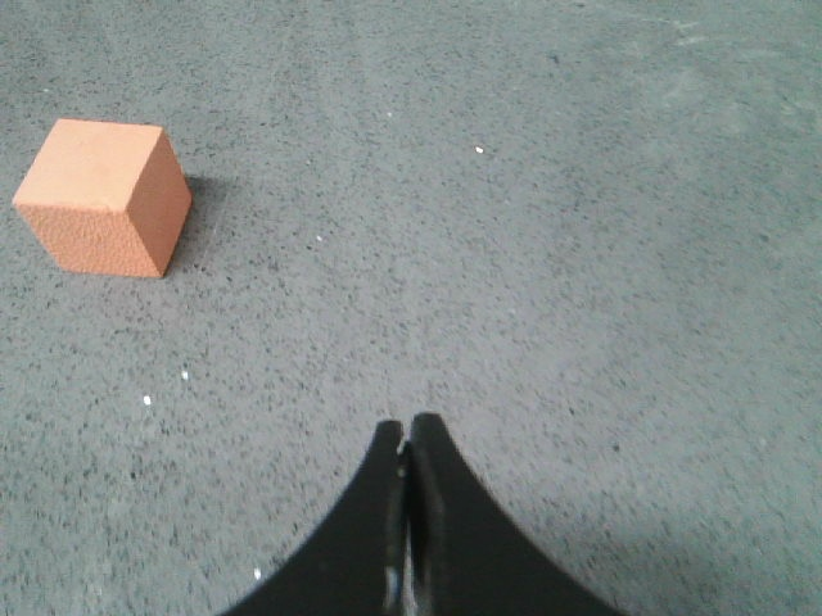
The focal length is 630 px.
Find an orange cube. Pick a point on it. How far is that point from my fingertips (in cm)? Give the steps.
Where the fingertips would meet: pixel (423, 466), depth ≈ 11.7 cm
Orange cube: pixel (104, 195), depth ≈ 31.9 cm
Forward = object depth − fingertip depth = 31.9 − 11.7 = 20.2 cm
Right of the fingertips ≈ -15.4 cm
Down from the fingertips ≈ -8.1 cm
Distance = √(forward² + right² + down²) = √(20.2² + (-15.4)² + (-8.1)²) = 26.7 cm
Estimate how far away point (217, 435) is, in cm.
31.4
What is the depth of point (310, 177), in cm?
41.1
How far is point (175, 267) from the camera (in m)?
0.37
